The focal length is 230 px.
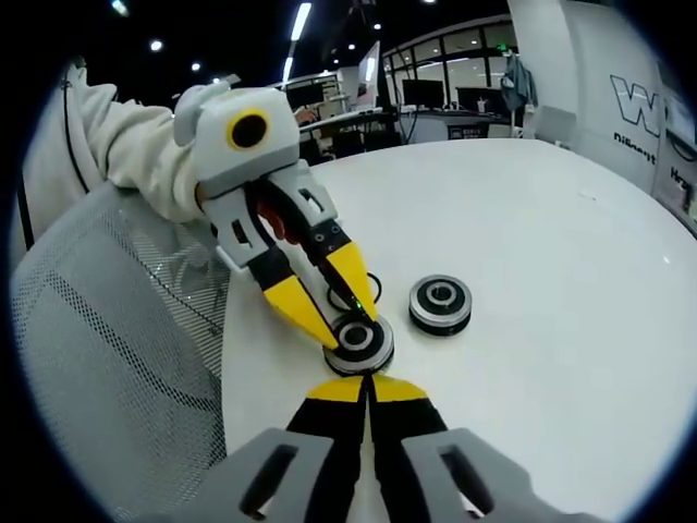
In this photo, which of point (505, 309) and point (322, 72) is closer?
point (505, 309)

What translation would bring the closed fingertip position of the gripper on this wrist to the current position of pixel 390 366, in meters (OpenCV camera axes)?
(0.014, -0.002, 0.004)

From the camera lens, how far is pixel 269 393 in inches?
4.88

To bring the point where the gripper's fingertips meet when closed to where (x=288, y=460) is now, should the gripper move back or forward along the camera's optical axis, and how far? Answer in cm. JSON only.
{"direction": "back", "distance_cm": 7.9}

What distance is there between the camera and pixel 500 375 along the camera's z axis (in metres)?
0.11

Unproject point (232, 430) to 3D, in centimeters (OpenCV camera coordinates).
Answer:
(-8.2, 10.4, 10.3)

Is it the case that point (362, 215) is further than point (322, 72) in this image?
No

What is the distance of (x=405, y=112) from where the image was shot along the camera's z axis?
202.8 centimetres

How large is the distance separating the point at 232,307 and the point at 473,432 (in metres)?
0.21

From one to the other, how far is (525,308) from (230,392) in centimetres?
22.2

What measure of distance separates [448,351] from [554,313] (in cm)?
9.5

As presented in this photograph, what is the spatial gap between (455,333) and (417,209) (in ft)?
0.59

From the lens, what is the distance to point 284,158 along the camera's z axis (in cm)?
14.2

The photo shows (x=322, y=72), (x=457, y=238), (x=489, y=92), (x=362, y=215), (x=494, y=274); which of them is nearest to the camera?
(x=494, y=274)

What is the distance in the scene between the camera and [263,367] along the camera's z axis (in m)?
0.14

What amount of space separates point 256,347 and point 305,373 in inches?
1.92

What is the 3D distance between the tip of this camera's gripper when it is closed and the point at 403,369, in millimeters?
22

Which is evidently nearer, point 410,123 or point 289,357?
point 289,357

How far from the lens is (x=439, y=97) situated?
2092 millimetres

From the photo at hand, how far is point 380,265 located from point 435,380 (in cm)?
11.3

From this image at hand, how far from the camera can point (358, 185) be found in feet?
1.22

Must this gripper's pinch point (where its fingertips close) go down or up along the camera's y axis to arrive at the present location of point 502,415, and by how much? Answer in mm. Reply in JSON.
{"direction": "down", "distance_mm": 19}

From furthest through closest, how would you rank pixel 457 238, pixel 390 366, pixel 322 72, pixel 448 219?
pixel 322 72
pixel 448 219
pixel 457 238
pixel 390 366

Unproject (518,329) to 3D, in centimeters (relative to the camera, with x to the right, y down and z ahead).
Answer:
(10.8, 4.2, 12.7)

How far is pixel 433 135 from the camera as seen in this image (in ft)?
6.06

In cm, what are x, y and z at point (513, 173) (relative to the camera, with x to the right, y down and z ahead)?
(29.8, -18.3, 35.0)

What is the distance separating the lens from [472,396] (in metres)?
0.10
